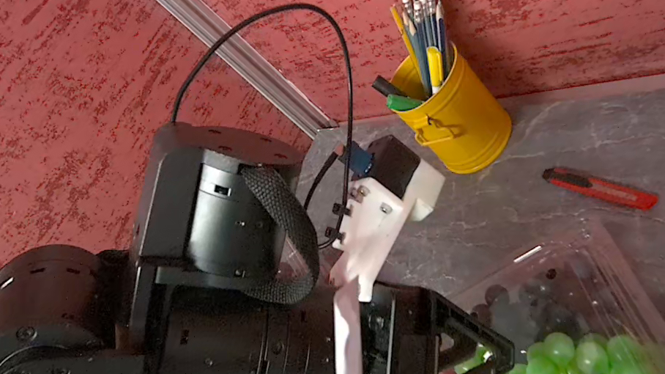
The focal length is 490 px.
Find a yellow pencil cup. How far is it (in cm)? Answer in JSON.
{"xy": [458, 124], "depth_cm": 51.9}
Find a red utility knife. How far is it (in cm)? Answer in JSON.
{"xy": [566, 179], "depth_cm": 46.3}
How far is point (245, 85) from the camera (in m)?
0.833
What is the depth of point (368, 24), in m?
0.621
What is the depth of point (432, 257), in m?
0.537
